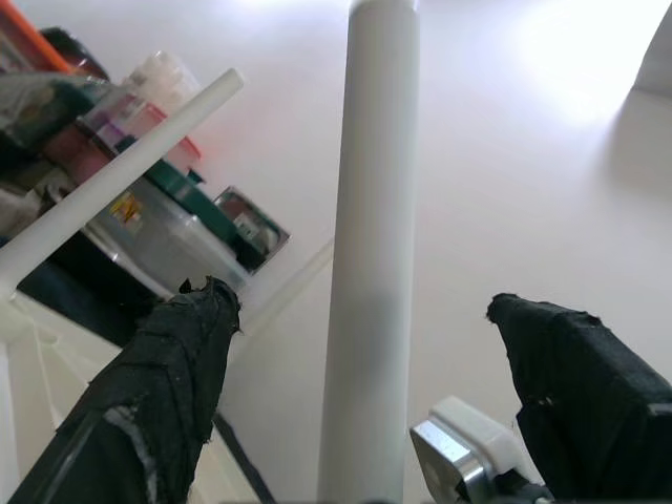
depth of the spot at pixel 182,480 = 2.7 inches
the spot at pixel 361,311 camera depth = 4.3 inches
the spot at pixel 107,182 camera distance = 20.1 inches
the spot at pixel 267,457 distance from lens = 31.9 inches
